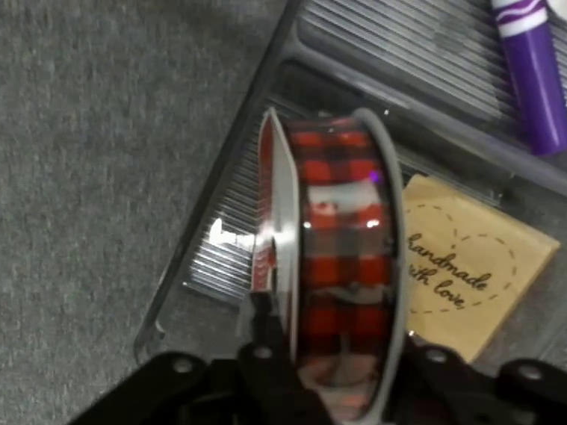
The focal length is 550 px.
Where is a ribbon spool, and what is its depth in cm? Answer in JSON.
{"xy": [330, 243], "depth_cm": 12.5}
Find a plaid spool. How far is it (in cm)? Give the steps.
Position in the image: (346, 271)
Opposite edges: (299, 270), (394, 266)
Span in pixels = sqrt((394 - 299)^2 + (270 - 266)^2) = 95 px
Actual span ≈ 2.2 cm
Depth = focal length * actual span / span in pixels = 550 * 2.2 / 95 = 12.7 cm
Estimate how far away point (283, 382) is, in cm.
11.1
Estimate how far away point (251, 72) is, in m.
0.203
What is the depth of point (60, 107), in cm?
20.8
